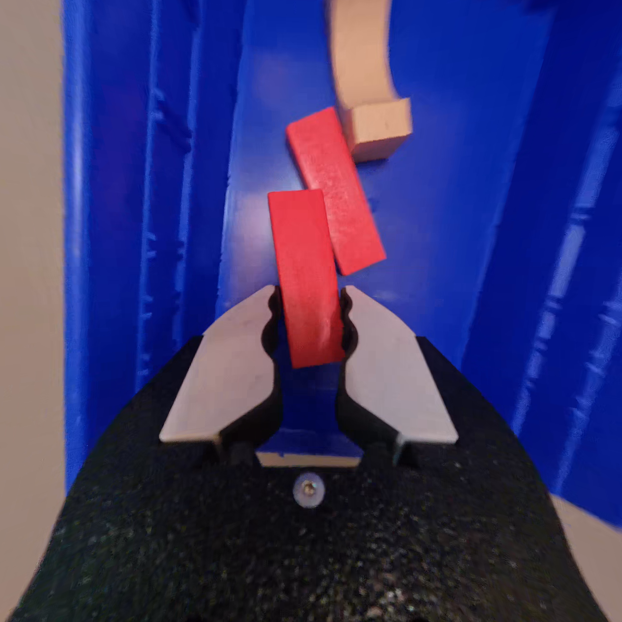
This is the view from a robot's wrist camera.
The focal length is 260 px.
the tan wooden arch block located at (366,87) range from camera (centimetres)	15
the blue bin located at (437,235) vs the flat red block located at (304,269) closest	flat red block
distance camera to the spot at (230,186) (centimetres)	16
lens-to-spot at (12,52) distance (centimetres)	14
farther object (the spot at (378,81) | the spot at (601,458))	spot at (378,81)
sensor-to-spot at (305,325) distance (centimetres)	13
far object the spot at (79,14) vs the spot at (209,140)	spot at (209,140)
